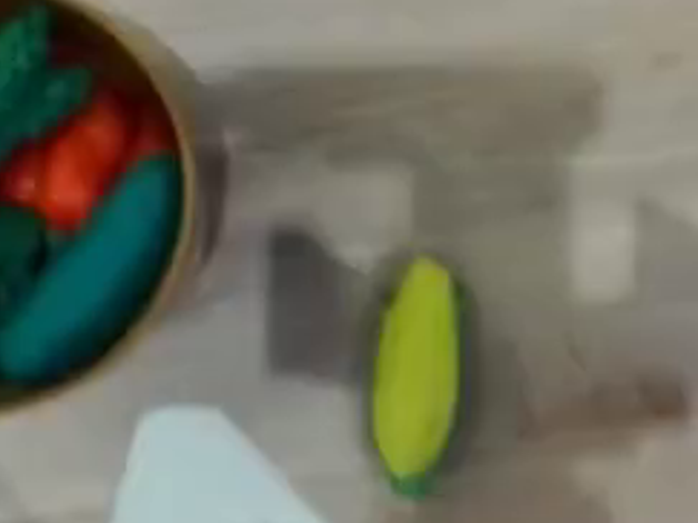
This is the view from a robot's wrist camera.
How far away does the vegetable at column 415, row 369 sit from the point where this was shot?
40.4 cm.
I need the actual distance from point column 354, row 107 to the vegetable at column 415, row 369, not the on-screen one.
11.3 cm.
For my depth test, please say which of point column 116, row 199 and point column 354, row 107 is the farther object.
Point column 354, row 107.
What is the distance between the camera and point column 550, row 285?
43.1 cm.
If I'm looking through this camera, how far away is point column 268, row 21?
44.3 cm.
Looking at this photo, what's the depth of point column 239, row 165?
43.8 cm.
